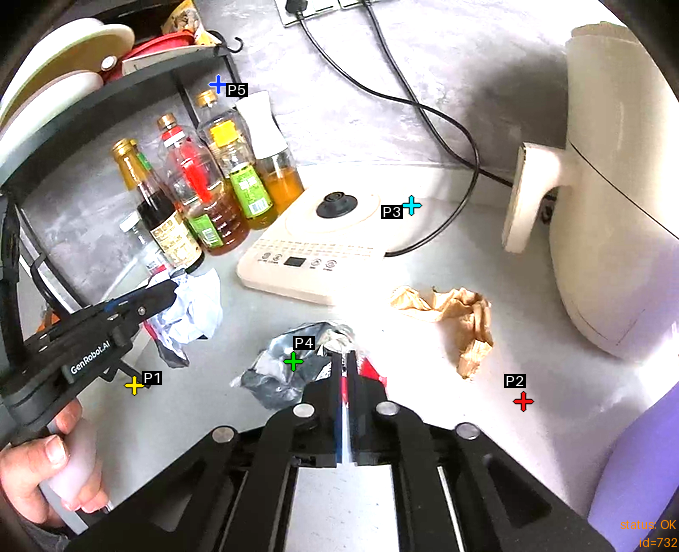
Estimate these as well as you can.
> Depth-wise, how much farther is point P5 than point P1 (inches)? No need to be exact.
3 in
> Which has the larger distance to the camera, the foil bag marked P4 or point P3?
point P3
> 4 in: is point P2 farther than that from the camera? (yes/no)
yes
